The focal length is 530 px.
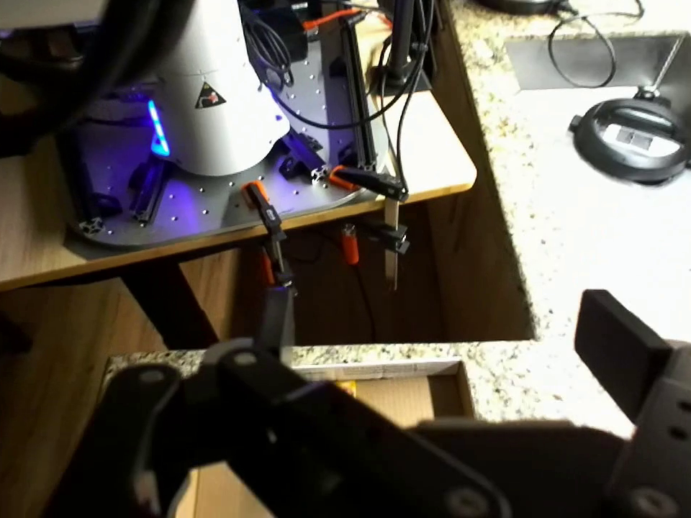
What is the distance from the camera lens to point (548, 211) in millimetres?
856

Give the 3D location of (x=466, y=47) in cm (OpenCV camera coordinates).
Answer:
(26.1, -46.0, 115.0)

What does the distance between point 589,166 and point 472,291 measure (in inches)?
14.58

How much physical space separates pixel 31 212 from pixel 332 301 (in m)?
0.956

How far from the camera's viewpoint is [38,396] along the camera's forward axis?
1.509 meters

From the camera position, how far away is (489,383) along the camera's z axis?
65.7 centimetres

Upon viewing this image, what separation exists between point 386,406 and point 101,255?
0.399m

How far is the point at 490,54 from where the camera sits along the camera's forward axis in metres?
1.130

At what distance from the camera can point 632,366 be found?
13.2cm

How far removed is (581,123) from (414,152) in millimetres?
600

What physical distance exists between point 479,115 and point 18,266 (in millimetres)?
800

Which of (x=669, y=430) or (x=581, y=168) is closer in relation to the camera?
(x=669, y=430)

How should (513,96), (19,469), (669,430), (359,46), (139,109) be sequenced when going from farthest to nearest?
(19,469)
(513,96)
(359,46)
(139,109)
(669,430)

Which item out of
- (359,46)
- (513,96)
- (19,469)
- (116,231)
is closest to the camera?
(116,231)

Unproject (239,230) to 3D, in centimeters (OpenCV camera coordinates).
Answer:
(-13.4, -3.6, 66.5)

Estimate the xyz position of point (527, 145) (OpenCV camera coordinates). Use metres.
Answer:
(0.327, -0.204, 0.953)

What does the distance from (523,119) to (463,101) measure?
0.145 meters

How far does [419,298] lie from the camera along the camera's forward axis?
1.534 metres

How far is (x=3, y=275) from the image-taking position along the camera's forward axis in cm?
63.2

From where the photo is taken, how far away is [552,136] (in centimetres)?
118.4

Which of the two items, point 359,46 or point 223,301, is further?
point 223,301

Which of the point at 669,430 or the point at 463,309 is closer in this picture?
the point at 669,430

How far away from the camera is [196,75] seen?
23.10 inches
